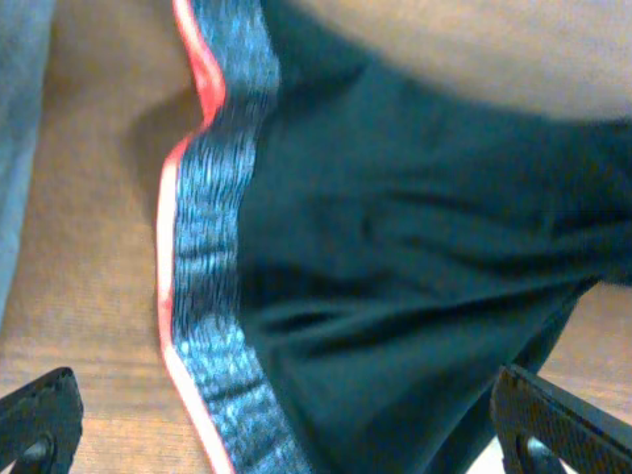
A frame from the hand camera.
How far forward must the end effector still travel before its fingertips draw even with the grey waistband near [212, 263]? Roughly 14.3 centimetres.
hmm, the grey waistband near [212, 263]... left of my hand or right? I'd say left.
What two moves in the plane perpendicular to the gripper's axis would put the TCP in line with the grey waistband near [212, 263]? It's 4.4 centimetres left and 4.9 centimetres down.
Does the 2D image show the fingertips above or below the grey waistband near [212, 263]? In the 2D image, the fingertips are below the grey waistband near [212, 263].
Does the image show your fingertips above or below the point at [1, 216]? The fingertips appear below the point at [1, 216] in the image.
